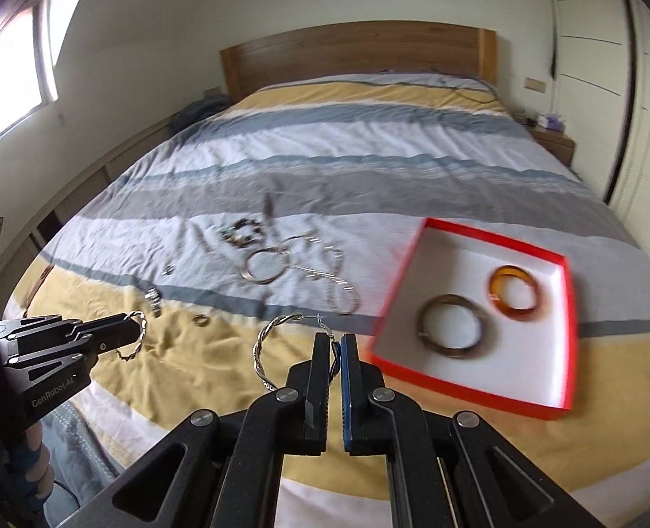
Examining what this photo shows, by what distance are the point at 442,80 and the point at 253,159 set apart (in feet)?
3.782

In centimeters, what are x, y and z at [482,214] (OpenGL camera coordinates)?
(24.7, 8.0, -37.7)

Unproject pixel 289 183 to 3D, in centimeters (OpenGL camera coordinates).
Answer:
(-7.3, 16.2, -53.3)

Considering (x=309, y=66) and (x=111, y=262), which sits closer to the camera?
(x=111, y=262)

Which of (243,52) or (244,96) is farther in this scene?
(244,96)

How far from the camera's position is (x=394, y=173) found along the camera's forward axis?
510mm

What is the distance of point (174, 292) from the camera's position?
0.355 meters

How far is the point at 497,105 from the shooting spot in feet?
3.235

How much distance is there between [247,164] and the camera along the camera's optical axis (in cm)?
65.2

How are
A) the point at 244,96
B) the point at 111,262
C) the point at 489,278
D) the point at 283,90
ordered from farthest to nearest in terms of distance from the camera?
the point at 244,96
the point at 283,90
the point at 111,262
the point at 489,278

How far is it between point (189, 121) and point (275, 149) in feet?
4.636

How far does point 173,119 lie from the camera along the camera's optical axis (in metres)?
1.656

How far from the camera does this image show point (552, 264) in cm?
26.2

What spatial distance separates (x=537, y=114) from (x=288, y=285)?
2.034 m

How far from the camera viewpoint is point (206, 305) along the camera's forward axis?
32.8 centimetres

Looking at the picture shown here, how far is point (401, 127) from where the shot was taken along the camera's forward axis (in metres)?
0.758

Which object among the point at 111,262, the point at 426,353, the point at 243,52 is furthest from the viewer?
the point at 243,52

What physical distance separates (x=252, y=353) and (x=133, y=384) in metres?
0.165

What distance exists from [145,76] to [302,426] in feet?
7.328

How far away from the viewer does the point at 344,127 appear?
0.793 m

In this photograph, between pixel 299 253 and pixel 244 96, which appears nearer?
pixel 299 253

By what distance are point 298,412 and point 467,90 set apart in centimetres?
152.5

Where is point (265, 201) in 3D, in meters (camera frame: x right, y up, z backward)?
(-0.110, 0.115, -0.488)
